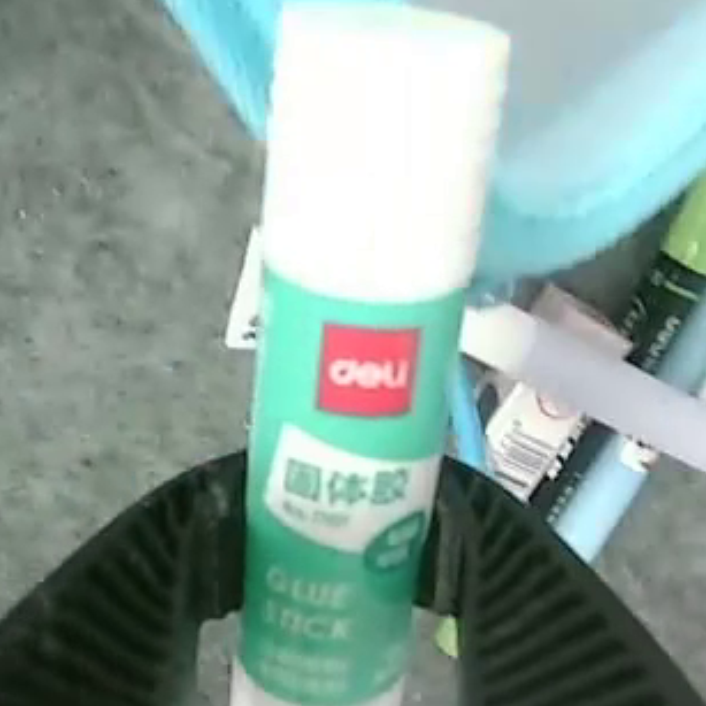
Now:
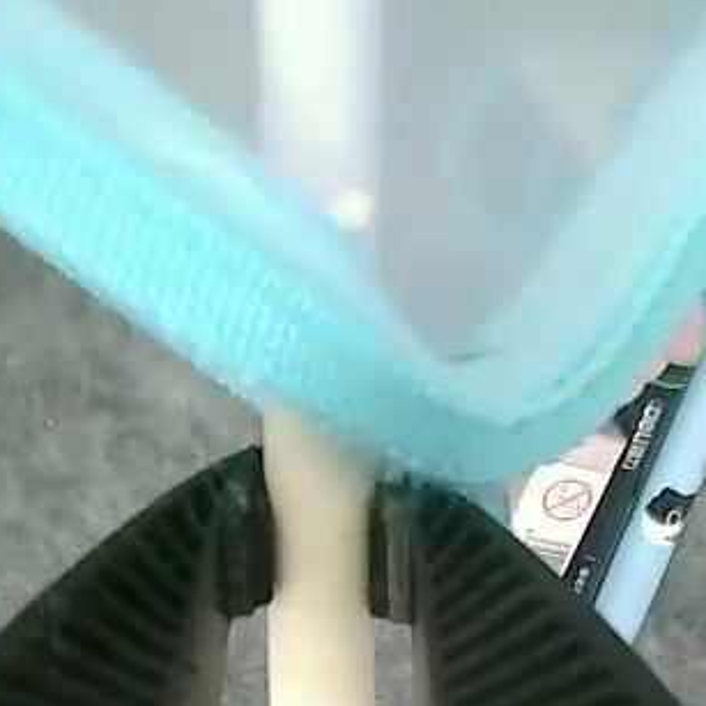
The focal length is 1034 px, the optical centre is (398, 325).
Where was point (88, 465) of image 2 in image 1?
[52, 275]
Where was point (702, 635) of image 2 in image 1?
[646, 584]
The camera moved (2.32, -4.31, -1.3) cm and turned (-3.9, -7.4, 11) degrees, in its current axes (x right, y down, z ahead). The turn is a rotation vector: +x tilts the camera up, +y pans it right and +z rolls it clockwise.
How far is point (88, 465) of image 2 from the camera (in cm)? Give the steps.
Match in image 1: (52, 275)
Lens distortion: small
Without the rotation = (52, 275) rotated by (3.9, 7.4, -11) degrees = (184, 260)
Disparity in y = 260 - 465 = -205 px
Pixels from centre = 260 - 325 = -65 px
Depth = (focal length × move down - pixels from centre × move ahead) / disparity = (1034 × (-4.31) - (-65) × (-1.3)) / (-205) = (-4456.54 - 84.5) / (-205) = -4541.04 / (-205) = 22.2 cm
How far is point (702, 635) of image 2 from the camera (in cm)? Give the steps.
Match in image 1: (646, 584)
Lens distortion: small
Without the rotation = (646, 584) rotated by (3.9, 7.4, -11) degrees = (828, 454)
Disparity in y = 454 - 635 = -181 px
Pixels from centre = 454 - 325 = 129 px
Depth = (focal length × move down - pixels from centre × move ahead) / disparity = (1034 × (-4.31) - 129 × (-1.3)) / (-181) = (-4456.54 - (-167.7)) / (-181) = -4288.84 / (-181) = 23.7 cm
